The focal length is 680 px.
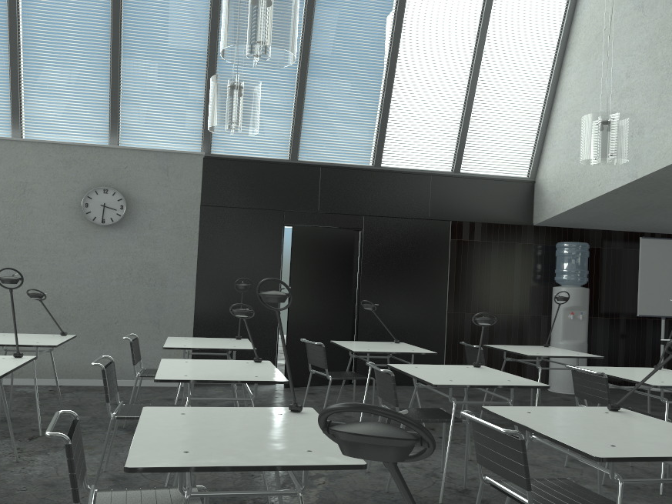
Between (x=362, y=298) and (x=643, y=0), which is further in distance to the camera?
(x=362, y=298)

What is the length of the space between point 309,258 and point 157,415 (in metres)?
5.12

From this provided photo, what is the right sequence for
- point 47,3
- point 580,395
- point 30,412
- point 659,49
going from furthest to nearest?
point 47,3 → point 659,49 → point 30,412 → point 580,395

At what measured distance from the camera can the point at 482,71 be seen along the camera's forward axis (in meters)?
7.96

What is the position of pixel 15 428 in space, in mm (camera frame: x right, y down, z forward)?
(-2389, 1317, 5008)

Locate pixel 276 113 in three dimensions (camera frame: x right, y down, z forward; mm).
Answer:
(-666, -1552, 7668)

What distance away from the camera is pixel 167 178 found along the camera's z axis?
7.30m

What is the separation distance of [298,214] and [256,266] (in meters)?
0.77

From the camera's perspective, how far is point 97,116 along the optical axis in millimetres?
7314

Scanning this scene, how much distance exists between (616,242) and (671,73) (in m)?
2.90

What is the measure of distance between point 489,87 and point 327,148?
6.62 ft

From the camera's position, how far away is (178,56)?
7.30 metres

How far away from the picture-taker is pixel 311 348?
5.73 m

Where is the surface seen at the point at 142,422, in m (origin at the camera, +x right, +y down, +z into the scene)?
(-0.70, 0.62, 2.45)

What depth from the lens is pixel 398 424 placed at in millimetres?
5816

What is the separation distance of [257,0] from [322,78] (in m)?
4.59

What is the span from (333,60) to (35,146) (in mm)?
3308

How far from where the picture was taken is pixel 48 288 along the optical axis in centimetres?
699

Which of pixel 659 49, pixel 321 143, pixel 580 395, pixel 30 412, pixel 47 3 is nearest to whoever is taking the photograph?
pixel 580 395

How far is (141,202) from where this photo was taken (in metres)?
7.23

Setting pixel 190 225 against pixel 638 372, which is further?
pixel 190 225

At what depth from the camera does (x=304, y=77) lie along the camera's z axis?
24.8ft

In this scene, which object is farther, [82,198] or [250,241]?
[250,241]
